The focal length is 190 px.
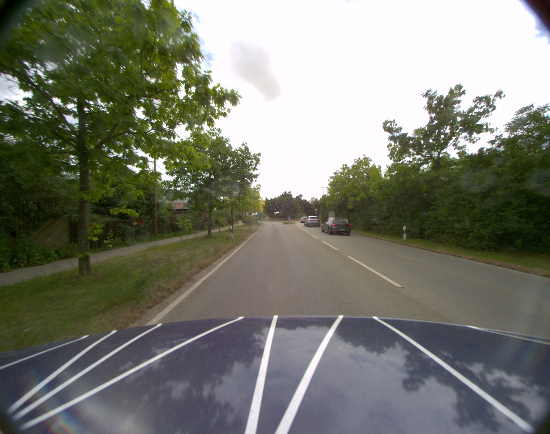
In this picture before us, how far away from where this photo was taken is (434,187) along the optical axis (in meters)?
12.0

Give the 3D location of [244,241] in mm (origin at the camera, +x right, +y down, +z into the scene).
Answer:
(-2067, 1479, 12508)

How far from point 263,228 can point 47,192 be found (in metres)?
20.2

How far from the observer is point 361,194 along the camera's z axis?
76.7ft

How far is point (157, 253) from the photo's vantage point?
9202mm

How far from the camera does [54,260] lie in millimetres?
8238

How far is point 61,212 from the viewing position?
9.09 meters

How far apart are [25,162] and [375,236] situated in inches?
763

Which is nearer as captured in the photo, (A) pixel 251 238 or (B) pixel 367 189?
(A) pixel 251 238

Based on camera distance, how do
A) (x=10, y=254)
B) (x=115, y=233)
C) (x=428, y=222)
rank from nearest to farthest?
(x=10, y=254) → (x=428, y=222) → (x=115, y=233)

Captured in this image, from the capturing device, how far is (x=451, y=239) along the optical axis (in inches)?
392

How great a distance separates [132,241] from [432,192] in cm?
1968

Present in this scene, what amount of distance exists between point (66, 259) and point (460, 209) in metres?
18.5

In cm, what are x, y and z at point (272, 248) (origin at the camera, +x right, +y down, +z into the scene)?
(-21, 152, 1005)

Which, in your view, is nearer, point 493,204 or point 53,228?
point 493,204

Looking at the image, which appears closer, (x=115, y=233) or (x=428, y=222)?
(x=428, y=222)

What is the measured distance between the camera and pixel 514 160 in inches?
347

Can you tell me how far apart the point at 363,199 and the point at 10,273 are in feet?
75.8

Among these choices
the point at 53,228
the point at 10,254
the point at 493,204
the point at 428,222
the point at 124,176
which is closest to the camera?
the point at 124,176

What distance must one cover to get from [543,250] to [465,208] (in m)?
2.74

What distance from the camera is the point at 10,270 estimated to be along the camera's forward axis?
6.96 meters

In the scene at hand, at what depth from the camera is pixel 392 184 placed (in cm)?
1427

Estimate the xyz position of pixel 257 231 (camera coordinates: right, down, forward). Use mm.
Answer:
(-2088, 1348, 21581)
